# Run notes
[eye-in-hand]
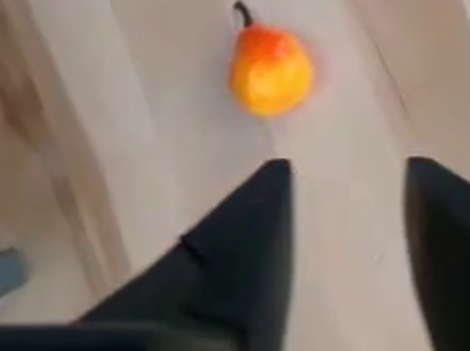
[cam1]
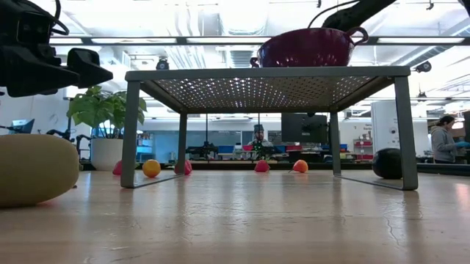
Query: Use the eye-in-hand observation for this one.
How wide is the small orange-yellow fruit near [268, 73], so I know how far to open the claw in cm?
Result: 3.0
